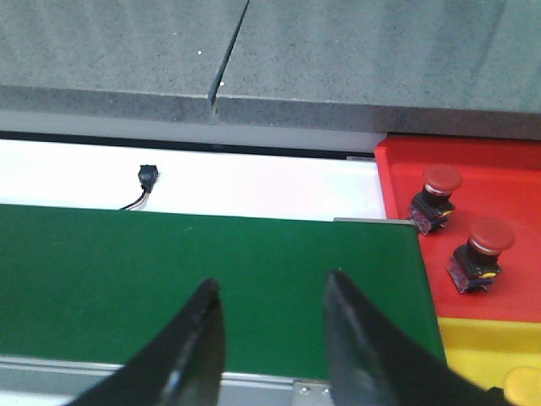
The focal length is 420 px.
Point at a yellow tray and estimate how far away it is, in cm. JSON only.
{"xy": [483, 348], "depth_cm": 37.4}
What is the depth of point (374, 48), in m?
0.58
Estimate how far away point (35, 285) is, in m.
0.35
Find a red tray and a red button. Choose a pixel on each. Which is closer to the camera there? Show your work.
Red tray: pixel (500, 169), depth ~ 54.0 cm
Red button: pixel (442, 178), depth ~ 42.6 cm
Compare the depths: 42.6 < 54.0
Closer: red button
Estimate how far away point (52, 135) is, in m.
0.59
